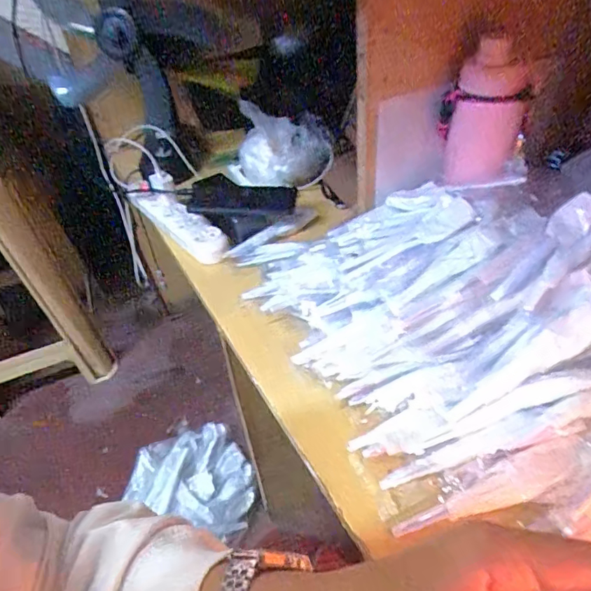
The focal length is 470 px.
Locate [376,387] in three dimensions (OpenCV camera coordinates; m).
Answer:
(0.079, 0.090, 0.462)

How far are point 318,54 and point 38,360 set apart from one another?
0.957 metres

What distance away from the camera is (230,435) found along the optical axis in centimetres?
105.5

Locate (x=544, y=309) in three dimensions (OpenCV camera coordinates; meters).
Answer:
(0.222, 0.013, 0.420)

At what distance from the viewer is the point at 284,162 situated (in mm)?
786

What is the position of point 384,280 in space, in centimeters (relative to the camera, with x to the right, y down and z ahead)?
(9.5, -1.6, 50.0)

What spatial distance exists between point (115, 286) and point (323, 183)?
70.4 cm

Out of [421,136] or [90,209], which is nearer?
[421,136]

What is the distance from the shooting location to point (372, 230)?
55.1 cm

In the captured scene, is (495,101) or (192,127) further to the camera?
(192,127)

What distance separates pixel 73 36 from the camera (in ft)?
2.487

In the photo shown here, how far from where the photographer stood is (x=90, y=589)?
0.266 meters

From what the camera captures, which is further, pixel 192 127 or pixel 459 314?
pixel 192 127

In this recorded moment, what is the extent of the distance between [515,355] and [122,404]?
110.3 cm

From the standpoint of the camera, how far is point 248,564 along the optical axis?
8.70 inches

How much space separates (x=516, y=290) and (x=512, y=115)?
0.206 metres

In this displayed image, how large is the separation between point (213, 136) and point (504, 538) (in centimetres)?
111.4

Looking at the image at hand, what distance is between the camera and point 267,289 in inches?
23.74

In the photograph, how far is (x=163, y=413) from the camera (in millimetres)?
1269

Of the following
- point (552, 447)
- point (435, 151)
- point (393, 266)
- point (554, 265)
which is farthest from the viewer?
point (435, 151)

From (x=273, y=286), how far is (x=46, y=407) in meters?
0.939

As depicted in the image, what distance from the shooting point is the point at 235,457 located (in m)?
1.026

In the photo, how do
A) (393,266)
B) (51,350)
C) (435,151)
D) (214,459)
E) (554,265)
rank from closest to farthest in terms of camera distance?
(554,265)
(393,266)
(435,151)
(214,459)
(51,350)
